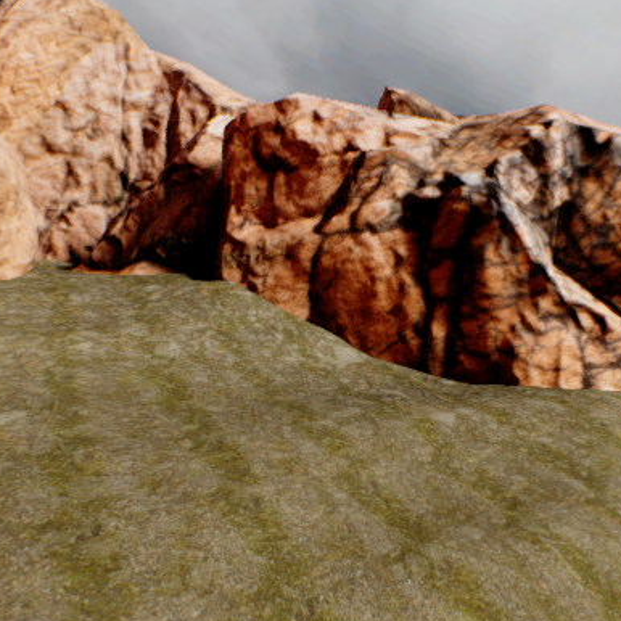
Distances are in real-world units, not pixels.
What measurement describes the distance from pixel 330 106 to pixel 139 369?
1796cm

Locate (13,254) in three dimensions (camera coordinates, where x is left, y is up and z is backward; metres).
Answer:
(14.86, 2.55, -28.41)

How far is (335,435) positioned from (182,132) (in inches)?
1751

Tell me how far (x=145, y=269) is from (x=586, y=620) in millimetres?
30937

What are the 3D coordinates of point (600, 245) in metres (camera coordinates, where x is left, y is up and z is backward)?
(-13.38, 2.94, -23.07)

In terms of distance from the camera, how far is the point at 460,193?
23.7m

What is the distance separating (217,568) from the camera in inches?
351

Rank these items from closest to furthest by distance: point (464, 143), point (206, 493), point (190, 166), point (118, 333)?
point (206, 493) < point (118, 333) < point (464, 143) < point (190, 166)

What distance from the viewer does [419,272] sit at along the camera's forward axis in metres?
23.9

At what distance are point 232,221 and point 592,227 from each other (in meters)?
18.5

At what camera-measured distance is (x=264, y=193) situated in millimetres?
30223

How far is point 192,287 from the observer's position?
27.5m

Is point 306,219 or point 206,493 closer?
point 206,493

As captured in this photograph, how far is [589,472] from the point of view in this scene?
46.1ft

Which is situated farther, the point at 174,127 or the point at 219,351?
the point at 174,127

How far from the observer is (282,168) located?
29.8 m

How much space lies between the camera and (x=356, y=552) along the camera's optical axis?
988 centimetres

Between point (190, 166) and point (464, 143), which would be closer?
point (464, 143)

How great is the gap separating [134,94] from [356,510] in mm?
57287

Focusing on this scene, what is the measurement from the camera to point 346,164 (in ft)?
90.7

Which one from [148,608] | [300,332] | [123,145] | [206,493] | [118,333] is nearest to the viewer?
[148,608]

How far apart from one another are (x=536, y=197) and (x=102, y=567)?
22.7 m

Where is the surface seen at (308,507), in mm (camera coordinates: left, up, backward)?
(37, -4463, -11160)
